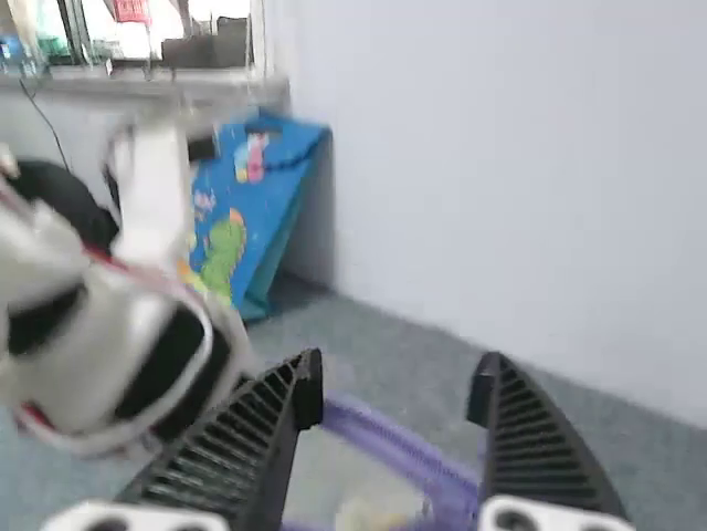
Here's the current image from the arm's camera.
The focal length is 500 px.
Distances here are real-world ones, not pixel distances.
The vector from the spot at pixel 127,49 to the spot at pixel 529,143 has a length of 805 millimeters.
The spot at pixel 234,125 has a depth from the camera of 669 millimeters.
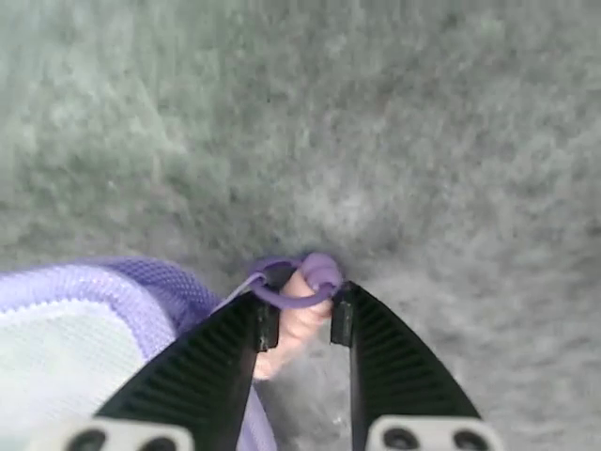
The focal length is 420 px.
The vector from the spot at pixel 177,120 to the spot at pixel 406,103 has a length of 56 millimeters.
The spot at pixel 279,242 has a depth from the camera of 119 millimeters.
